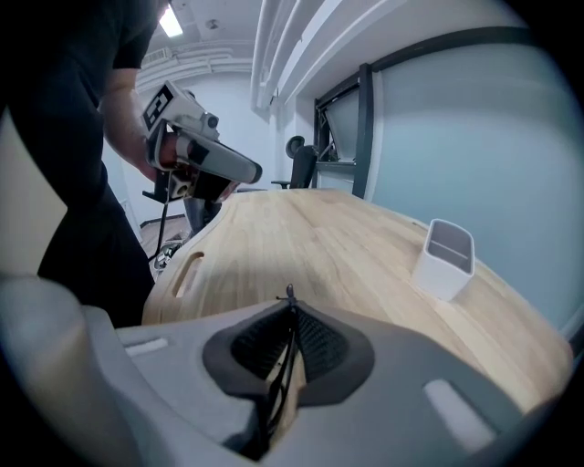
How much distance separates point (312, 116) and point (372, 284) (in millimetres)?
2153

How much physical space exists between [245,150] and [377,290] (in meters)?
2.890

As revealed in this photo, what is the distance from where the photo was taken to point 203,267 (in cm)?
22.8

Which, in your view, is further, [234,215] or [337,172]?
[337,172]

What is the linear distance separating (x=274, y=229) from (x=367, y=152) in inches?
43.22

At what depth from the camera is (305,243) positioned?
31.0 centimetres

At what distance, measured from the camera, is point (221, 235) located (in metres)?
0.336

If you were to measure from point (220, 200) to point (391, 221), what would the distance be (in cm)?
52.2

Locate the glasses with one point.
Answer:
(289, 368)

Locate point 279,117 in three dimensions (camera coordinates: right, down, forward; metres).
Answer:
(-0.231, -2.035, 2.002)

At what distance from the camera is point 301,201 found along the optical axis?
0.632 metres

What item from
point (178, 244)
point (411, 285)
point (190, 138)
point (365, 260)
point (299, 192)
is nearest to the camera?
point (190, 138)

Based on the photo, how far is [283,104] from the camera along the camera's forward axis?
1893mm

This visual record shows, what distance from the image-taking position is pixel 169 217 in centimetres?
236.8

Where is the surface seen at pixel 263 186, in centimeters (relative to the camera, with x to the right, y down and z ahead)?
(-60.6, -94.9, 271.0)

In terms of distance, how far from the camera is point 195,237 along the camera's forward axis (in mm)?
324

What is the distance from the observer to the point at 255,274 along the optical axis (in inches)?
8.72

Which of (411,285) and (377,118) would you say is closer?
(411,285)
